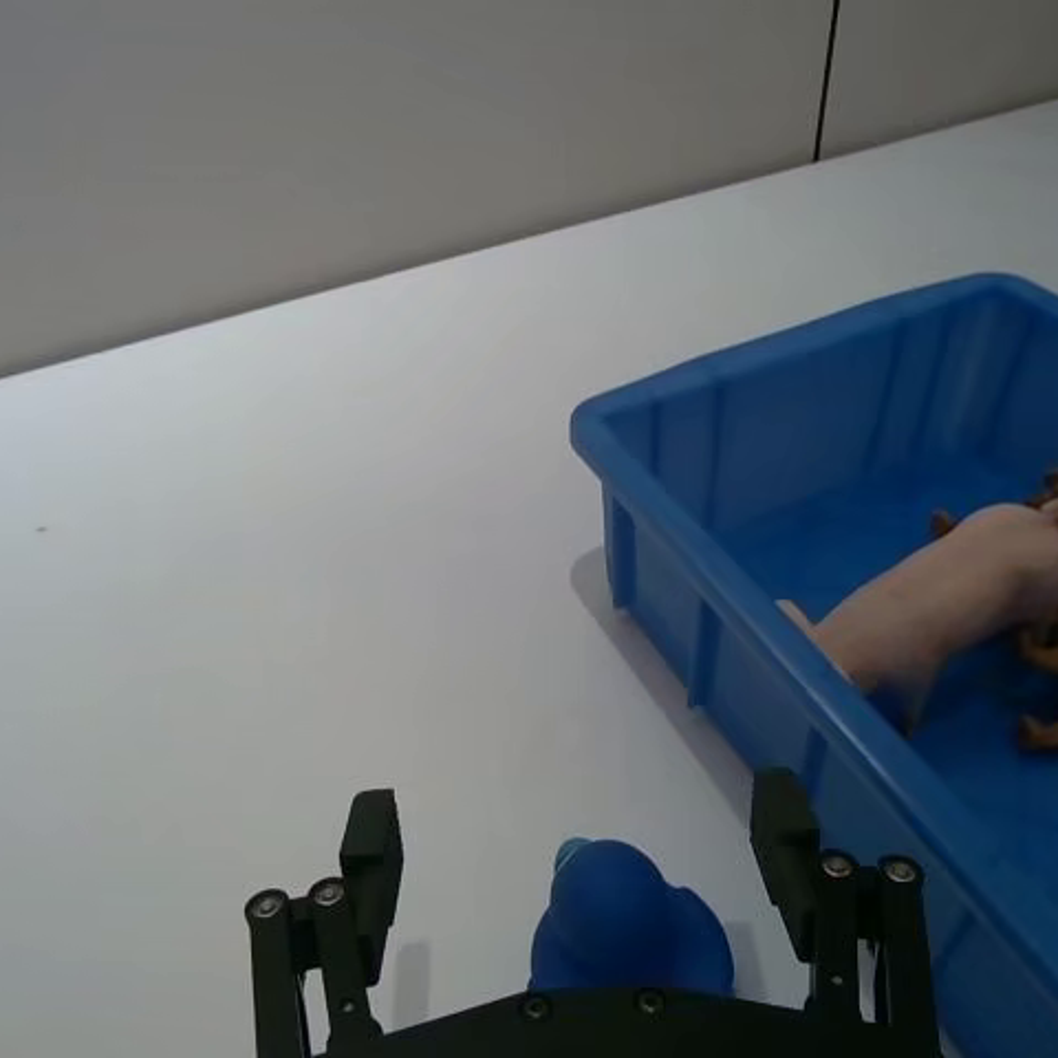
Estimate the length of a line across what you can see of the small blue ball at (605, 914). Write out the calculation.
Physical size: about 3.9 cm
Edges: (542, 912), (716, 918)
Size in the image = sqrt((716 - 542)^2 + (918 - 912)^2) = 174 px
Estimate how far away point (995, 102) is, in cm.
62.7
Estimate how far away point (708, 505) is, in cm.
30.0
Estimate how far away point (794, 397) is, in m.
0.287
